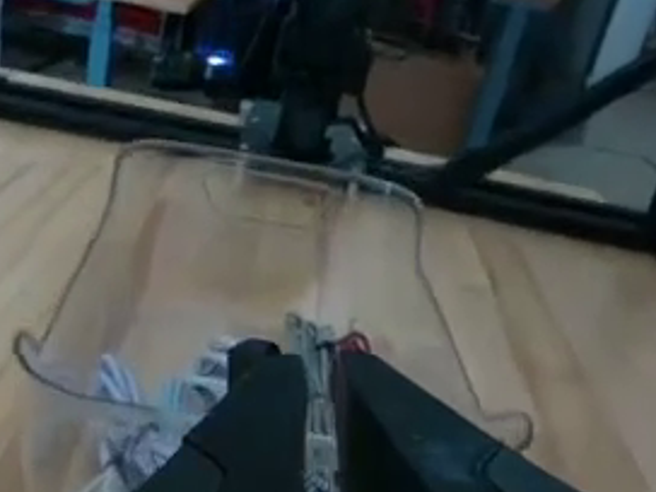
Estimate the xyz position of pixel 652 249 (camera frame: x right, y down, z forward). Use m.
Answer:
(0.316, 0.004, 0.795)

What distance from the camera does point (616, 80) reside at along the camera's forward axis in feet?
2.464

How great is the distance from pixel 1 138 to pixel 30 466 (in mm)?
439

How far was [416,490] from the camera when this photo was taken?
0.239ft

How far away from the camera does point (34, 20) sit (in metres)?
3.727

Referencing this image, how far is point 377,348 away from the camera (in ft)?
1.638

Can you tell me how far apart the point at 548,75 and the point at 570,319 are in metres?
2.224

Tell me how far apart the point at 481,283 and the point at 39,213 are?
13.67 inches

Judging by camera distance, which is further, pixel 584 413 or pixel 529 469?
pixel 584 413

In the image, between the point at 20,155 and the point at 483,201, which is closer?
the point at 20,155

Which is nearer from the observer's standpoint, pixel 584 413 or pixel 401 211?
pixel 584 413

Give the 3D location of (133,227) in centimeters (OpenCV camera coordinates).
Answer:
(-14.8, -1.4, 58.3)

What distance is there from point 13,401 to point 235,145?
17.88 inches

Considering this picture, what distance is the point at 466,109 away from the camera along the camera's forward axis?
8.280 ft

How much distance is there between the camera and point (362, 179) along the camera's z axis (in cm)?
77.1

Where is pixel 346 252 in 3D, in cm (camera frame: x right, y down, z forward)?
(1.3, 0.5, 62.8)

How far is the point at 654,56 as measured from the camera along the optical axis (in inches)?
29.12

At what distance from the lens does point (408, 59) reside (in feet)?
8.034

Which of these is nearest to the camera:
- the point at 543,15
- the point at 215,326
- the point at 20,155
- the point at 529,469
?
the point at 529,469

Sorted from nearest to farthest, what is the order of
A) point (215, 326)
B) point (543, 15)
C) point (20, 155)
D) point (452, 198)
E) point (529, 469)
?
point (529, 469) < point (215, 326) < point (20, 155) < point (452, 198) < point (543, 15)

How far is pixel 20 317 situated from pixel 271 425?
400mm

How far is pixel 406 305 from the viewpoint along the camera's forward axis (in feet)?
1.850

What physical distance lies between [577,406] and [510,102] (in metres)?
2.187
